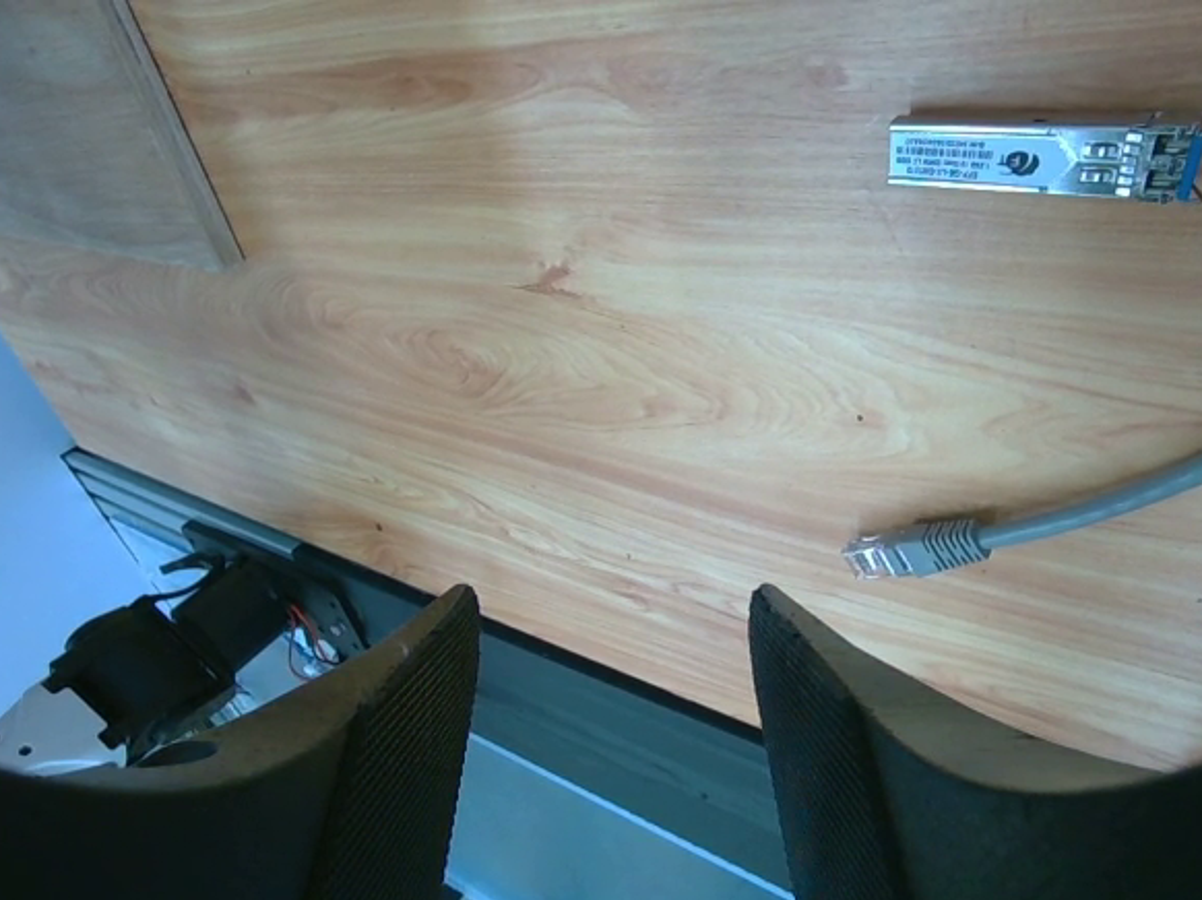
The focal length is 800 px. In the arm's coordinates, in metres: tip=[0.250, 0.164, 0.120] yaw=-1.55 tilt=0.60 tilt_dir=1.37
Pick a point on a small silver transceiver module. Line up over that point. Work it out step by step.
Small silver transceiver module: at (1132, 155)
Where the gripper would land: (840, 343)
Error right in the picture: about 0.050 m
Error up in the picture: about 0.063 m
Picture right, in the arm's axes = (cos(yaw), sin(yaw)) = (cos(-1.55), sin(-1.55)) = (0.021, -1.000)
Picture up, in the arm's axes = (-sin(yaw), cos(yaw)) = (1.000, 0.021)
Move = error right * picture right + error up * picture up = 0.050 * (0.021, -1.000) + 0.063 * (1.000, 0.021) = (0.064, -0.049) m
New position = tip + move = (0.250, 0.164) + (0.064, -0.049) = (0.314, 0.115) m
Length of the move = sqrt(0.064^2 + (-0.049)^2) = 0.081 m
Lined up before moving (within 0.02 m)? 0.081 >= 0.02, so no
